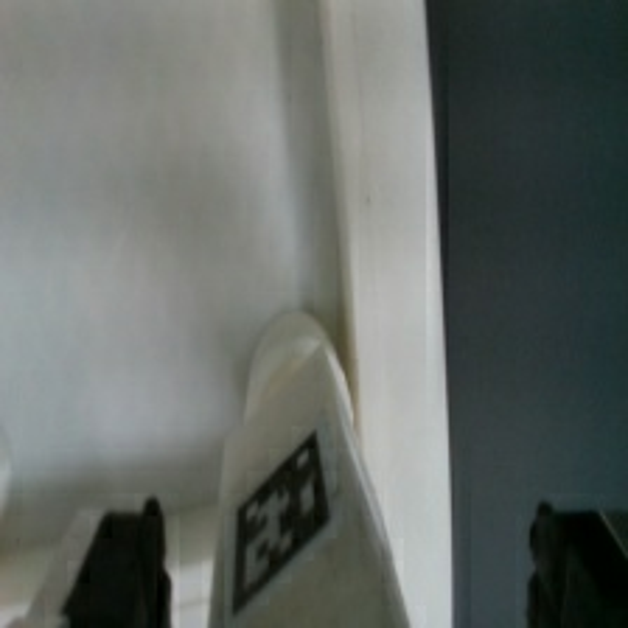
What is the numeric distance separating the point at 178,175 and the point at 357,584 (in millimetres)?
105

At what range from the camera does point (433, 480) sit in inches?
5.45

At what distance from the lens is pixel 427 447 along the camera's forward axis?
0.137 meters

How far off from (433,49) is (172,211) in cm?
9.4

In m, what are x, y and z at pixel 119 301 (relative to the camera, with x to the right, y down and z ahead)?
(-0.067, -0.001, 0.149)

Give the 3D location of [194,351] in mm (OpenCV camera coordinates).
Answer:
(-43, 8, 153)

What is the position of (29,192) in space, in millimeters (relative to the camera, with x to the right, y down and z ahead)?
(-94, -21, 144)

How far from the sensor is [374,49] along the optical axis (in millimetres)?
125

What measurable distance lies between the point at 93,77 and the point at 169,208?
3.3 cm

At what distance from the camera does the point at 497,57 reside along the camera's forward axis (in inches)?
6.12

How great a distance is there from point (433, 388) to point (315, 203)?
53 mm

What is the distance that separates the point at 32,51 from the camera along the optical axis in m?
0.141

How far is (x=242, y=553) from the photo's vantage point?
0.286 feet

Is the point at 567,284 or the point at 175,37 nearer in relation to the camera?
the point at 175,37

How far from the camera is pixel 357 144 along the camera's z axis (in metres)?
0.127

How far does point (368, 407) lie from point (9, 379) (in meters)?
0.119

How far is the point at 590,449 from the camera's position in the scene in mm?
173

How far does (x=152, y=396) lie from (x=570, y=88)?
16.0 centimetres

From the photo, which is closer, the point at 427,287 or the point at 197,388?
the point at 427,287

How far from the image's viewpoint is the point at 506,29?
0.155 m

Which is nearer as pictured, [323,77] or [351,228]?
[351,228]
